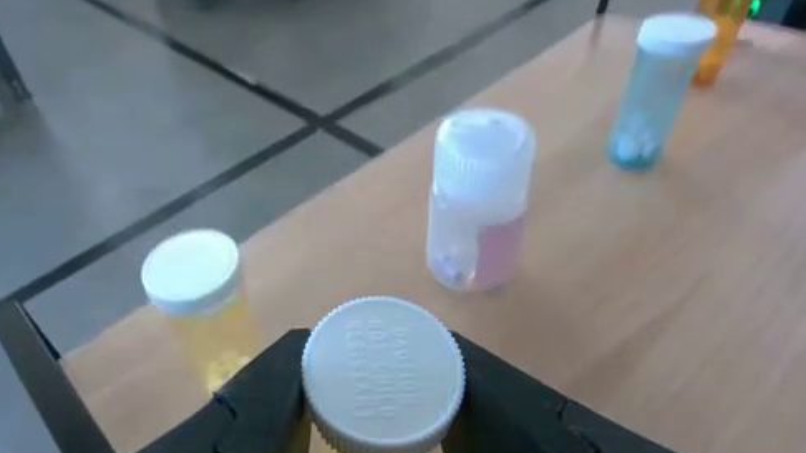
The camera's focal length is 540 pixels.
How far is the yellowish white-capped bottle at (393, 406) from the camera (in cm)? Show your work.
True size ≈ 2.4 cm
Endpoints: (316, 423), (463, 392)
Size in pixels = √((463 − 316)² + (423 − 392)²) = 150 px
Distance from the camera = focal length × true size ÷ size in pixels = 540 × 2.4 ÷ 150 = 8.6 cm
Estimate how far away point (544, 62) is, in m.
0.324
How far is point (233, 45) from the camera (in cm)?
271.2
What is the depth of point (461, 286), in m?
0.205
